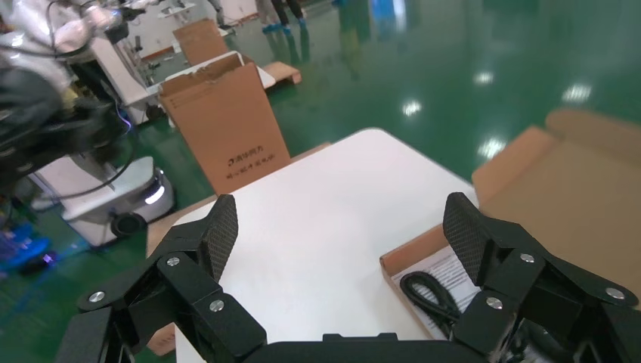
> Is the tall brown carton @ (227, 121) set back farther from the camera than the box wall @ (411, 253)? Answer in JSON.
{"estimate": true}
> What is the distance between the camera and the spot at (147, 205)? (Unit: metres) Answer in JSON.
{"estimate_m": 2.17}
> So how much further back is the spot at (463, 141) than the spot at (614, 268), then? (Unit: metres) Answer in JSON.
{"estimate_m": 1.59}
> I need the actual distance from the tall brown carton @ (227, 121) to the box wall @ (411, 253), not the on-screen one. (Unit: metres) Answer in JSON.
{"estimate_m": 1.24}
